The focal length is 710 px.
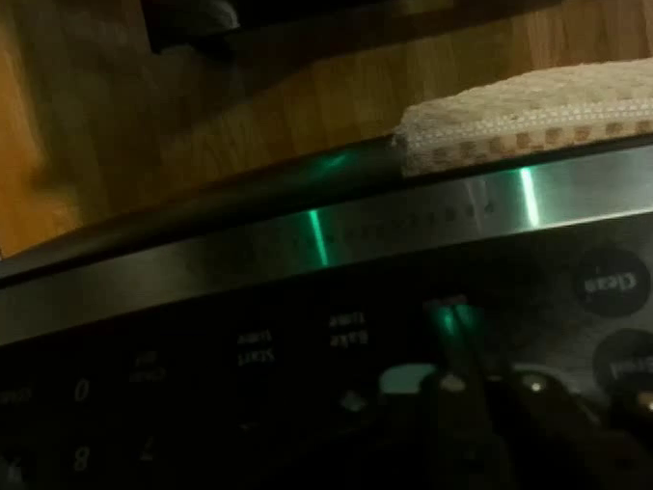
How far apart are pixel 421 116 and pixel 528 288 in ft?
0.587

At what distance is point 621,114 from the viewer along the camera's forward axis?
1.032ft

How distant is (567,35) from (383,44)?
0.253 metres

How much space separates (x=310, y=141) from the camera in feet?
3.506

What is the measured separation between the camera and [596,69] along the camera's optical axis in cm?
34.4

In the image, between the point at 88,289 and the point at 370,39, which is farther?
the point at 370,39

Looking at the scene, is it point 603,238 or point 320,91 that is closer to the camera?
point 603,238

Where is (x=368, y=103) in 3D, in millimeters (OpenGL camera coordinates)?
(62, 206, -1049)

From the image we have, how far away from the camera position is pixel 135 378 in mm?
193

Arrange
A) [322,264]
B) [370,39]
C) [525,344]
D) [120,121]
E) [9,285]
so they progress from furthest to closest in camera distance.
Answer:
1. [120,121]
2. [370,39]
3. [9,285]
4. [322,264]
5. [525,344]

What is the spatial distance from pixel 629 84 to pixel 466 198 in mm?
173

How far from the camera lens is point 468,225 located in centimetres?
18.9

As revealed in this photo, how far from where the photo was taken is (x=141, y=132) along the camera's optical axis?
1.105 m

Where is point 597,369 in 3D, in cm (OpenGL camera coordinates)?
(6.4, -3.0, -16.8)

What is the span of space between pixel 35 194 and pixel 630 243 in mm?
1113

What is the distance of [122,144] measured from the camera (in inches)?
43.75

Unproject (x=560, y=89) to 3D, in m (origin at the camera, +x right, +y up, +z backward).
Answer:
(0.108, 0.071, -0.331)

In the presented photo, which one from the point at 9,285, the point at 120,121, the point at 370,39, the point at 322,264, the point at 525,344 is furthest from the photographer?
the point at 120,121

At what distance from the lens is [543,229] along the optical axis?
0.184 m

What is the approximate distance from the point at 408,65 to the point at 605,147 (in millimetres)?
875

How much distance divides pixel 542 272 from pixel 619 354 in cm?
2.7

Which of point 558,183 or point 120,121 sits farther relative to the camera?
point 120,121

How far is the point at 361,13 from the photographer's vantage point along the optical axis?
3.390 ft
